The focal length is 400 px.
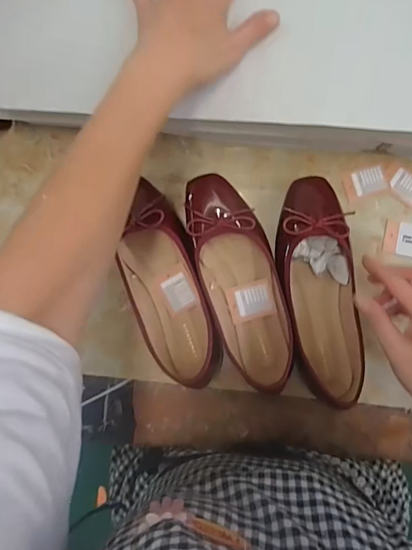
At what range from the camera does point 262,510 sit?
0.947ft

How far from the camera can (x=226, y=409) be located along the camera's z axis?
456mm

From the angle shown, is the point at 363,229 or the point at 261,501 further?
the point at 363,229

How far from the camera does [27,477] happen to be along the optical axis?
0.724 ft

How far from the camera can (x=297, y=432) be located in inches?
17.41

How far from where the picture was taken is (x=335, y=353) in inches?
16.64

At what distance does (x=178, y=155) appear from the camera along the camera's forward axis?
0.459m

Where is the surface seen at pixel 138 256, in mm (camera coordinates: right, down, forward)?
(-73, -21, 450)

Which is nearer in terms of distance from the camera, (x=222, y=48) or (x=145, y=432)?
(x=222, y=48)

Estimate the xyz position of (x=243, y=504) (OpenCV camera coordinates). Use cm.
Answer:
(2.9, 17.2, 30.2)

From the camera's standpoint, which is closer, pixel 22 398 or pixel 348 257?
pixel 22 398

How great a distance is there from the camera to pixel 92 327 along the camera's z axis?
46.4 cm

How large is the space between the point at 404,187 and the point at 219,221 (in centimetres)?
21.9

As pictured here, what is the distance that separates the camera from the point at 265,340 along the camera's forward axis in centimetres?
43.1

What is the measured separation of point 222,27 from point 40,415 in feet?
1.077

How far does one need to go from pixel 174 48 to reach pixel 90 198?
14.3 cm

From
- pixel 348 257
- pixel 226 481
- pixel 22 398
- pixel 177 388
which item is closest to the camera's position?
pixel 22 398

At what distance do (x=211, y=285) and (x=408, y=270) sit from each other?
20.0 centimetres

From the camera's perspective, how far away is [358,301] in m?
0.363

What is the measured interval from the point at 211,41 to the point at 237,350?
0.297 m

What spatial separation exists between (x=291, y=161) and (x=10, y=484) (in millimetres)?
389

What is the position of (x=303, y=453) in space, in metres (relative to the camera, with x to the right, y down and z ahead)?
(0.110, 0.198, 0.439)

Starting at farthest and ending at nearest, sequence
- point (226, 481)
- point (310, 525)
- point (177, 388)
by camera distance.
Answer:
point (177, 388) → point (226, 481) → point (310, 525)
